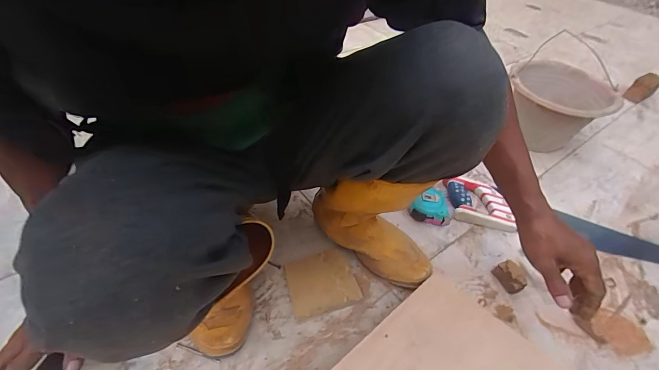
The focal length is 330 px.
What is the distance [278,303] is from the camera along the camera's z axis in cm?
55.8

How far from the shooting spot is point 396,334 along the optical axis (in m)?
0.461

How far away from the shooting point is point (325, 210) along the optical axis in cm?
55.8

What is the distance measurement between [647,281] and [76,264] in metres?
0.886

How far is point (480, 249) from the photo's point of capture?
661mm

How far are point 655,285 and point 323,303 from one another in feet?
2.073

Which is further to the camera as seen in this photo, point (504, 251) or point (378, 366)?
point (504, 251)

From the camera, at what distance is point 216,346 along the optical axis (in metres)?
0.466

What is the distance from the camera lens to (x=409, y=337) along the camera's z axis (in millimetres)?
460

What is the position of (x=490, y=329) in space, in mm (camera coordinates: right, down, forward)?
(231, 207, 476)

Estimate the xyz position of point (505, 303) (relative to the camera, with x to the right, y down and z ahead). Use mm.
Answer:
(309, 208, 581)

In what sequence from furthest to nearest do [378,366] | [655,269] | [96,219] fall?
[655,269] > [378,366] > [96,219]

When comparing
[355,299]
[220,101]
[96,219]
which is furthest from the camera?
[355,299]

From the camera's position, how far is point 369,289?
1.927ft

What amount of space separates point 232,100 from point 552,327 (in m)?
0.612

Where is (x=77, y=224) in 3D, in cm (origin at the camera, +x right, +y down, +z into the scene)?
(-13.4, 2.1, 17.7)

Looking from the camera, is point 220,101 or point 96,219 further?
point 220,101

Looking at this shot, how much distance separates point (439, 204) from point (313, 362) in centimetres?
39.1

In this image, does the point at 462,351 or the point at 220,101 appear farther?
the point at 462,351

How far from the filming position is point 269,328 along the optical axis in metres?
0.530

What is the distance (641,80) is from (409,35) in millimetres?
1333

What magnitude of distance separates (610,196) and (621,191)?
3.8cm

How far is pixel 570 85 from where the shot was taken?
2.965 feet
